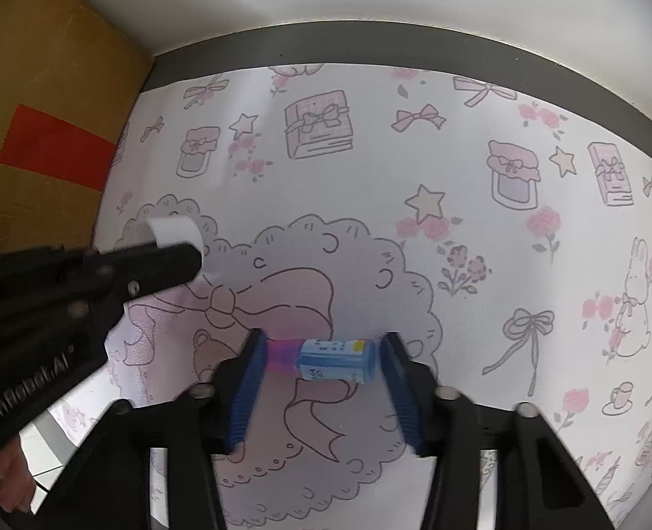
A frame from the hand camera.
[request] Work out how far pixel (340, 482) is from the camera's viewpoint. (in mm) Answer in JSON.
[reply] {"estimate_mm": 130}
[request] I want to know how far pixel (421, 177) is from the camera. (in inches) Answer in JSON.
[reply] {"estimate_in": 5.3}
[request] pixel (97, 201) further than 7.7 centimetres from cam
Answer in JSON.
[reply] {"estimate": true}
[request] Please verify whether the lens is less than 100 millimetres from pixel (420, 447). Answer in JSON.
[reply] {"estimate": true}
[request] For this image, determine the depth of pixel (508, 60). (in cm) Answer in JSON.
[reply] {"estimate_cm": 12.6}
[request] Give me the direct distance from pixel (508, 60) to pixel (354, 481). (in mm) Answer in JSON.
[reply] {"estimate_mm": 282}
